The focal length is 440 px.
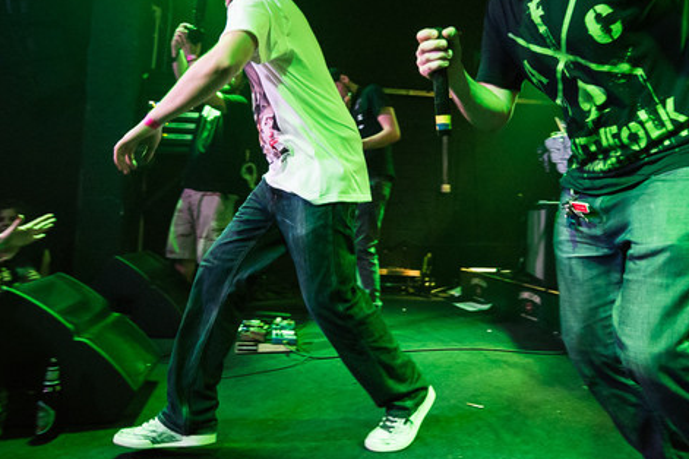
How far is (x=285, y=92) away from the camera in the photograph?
70.4 inches

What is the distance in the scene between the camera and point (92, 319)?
2.18m

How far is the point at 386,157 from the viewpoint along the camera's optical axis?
4.64m

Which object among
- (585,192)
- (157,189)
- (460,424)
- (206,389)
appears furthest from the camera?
(157,189)

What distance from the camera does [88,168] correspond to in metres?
4.05

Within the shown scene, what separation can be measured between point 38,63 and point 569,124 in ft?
16.7

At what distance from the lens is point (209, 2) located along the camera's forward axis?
6.14 m

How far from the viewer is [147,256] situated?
4.00 meters

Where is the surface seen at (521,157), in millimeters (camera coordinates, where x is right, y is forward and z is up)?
(2869, 7514, 1235)

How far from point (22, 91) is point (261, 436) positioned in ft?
14.9

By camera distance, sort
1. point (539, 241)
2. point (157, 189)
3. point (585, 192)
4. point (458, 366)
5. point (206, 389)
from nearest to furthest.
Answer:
1. point (585, 192)
2. point (206, 389)
3. point (458, 366)
4. point (539, 241)
5. point (157, 189)

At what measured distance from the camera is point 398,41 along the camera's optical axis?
272 inches

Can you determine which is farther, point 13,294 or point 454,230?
point 454,230

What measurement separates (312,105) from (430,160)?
555 cm

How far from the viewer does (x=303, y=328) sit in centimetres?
418

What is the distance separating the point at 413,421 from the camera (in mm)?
2013

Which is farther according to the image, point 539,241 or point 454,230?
point 454,230

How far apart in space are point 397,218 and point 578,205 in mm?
5535

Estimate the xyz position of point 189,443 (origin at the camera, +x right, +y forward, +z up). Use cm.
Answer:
(-63, 183, -85)

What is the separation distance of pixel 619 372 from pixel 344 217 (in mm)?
1000

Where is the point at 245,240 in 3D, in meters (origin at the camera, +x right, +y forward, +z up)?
(-0.42, 1.83, -0.04)

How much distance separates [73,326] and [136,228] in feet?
10.7

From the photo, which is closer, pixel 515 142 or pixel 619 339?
pixel 619 339
